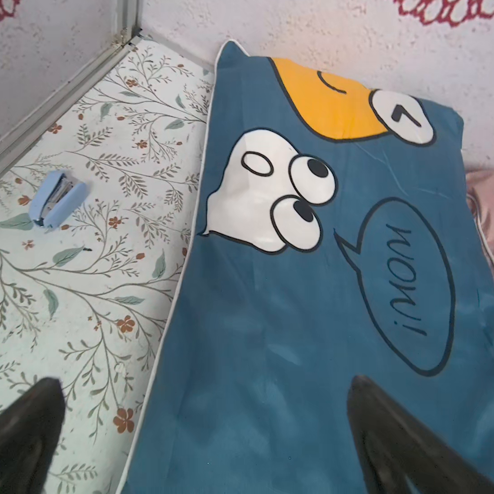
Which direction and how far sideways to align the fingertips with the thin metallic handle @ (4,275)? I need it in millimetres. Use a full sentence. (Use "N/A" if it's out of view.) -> N/A
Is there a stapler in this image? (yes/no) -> yes
